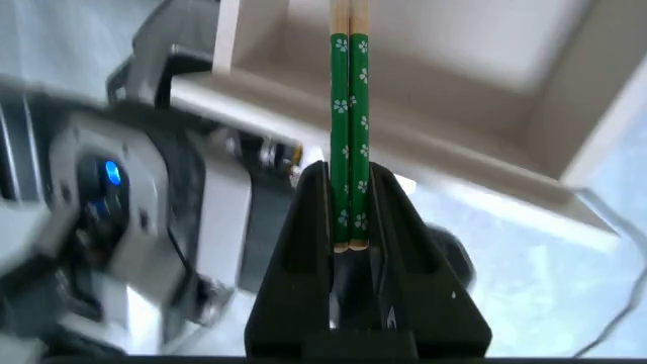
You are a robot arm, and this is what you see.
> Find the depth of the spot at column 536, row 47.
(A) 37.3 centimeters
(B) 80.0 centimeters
(A)
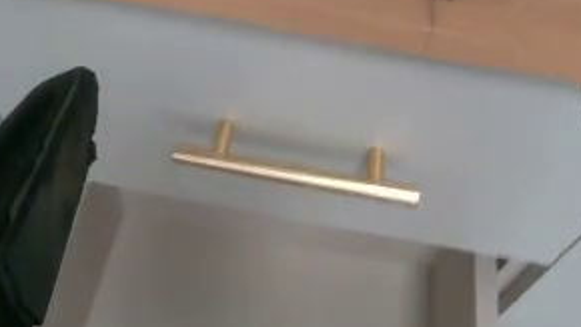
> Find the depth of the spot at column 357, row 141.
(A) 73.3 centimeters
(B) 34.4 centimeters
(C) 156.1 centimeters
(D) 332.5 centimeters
(B)
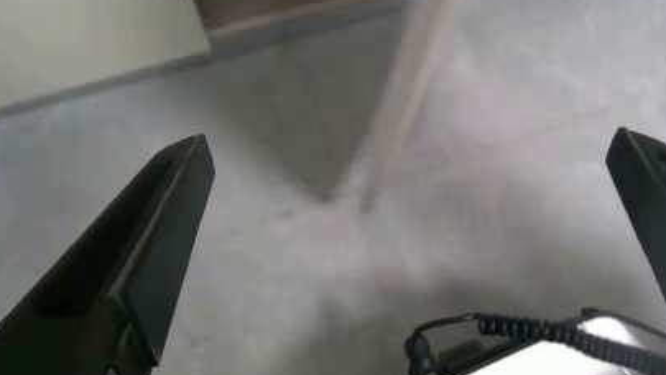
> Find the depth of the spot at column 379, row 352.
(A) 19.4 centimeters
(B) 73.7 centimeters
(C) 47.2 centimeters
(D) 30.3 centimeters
(B)
